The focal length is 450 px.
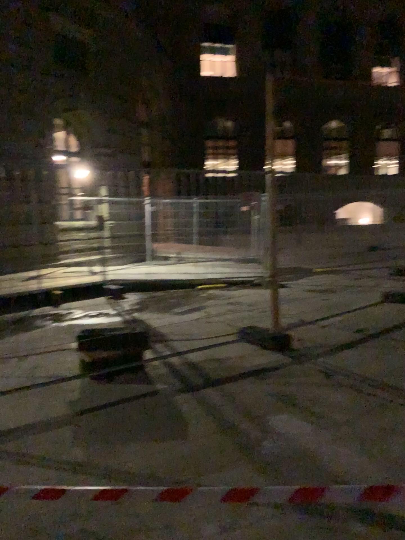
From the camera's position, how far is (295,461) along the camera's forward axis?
2.68 metres

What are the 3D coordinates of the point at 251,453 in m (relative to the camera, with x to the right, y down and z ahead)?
(0.31, 1.18, 2.81)

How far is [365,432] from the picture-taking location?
300 centimetres

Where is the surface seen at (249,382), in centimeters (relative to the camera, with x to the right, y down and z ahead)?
(43, 106, 404)

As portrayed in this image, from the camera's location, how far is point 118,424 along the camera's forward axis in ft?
10.7

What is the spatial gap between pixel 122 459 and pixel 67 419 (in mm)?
790

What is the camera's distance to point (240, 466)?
2.66m

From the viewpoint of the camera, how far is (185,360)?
468 cm

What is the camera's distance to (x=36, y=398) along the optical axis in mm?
3785

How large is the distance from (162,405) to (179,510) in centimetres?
142

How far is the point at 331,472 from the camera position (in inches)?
101

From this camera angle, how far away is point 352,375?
4.06 m

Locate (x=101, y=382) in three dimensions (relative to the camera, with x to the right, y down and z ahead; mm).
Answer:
(-921, 1080, 4121)

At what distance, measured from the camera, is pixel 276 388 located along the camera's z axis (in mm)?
3863

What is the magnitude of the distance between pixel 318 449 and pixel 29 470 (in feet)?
5.79
